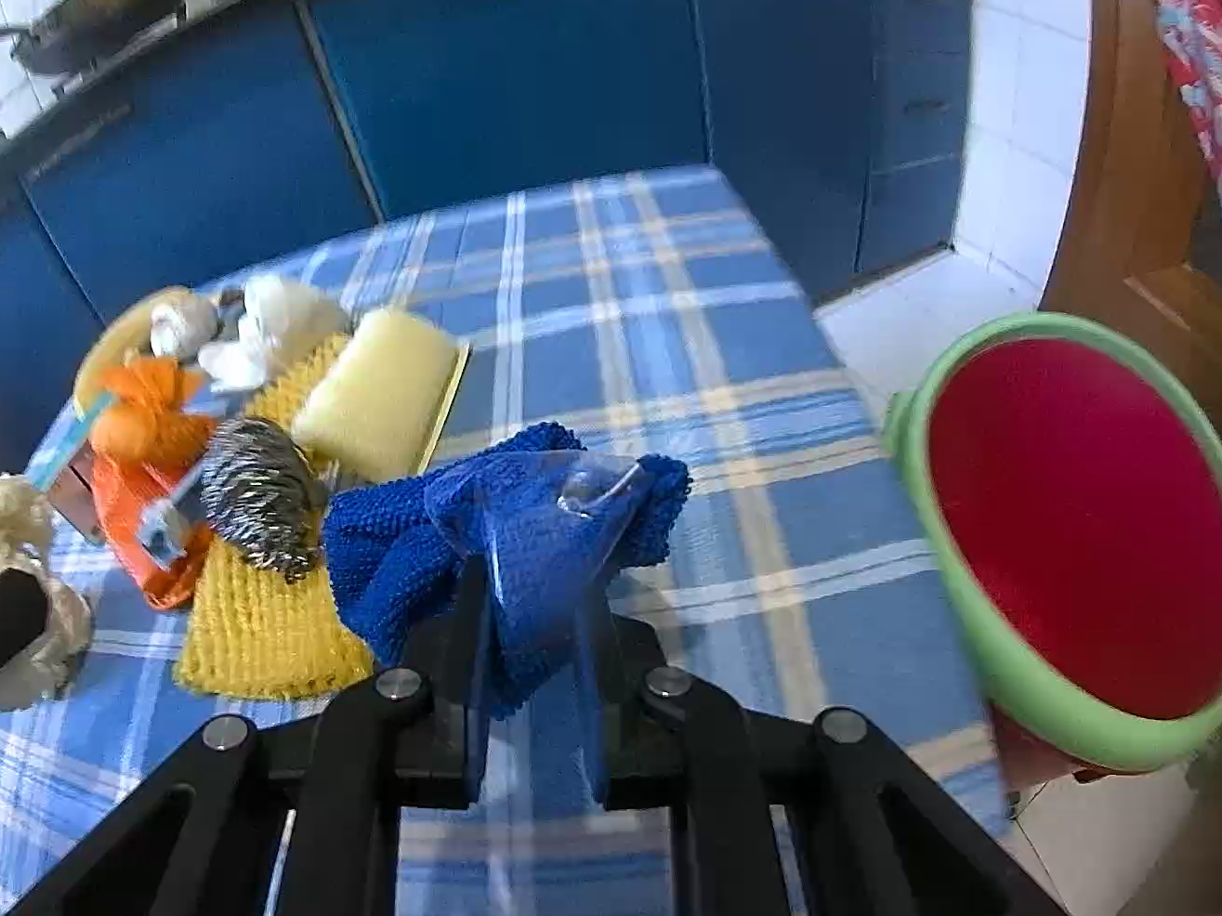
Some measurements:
> Looking at the pale sponge, how wide is it? [metres] Just the number.
0.053
> Given the blue knitted cloth located at (407, 556) and the yellow knitted cloth located at (258, 631), return the one closer to the camera.
blue knitted cloth
> Depth-wise, which is further back, the pale sponge or the steel scourer?
pale sponge
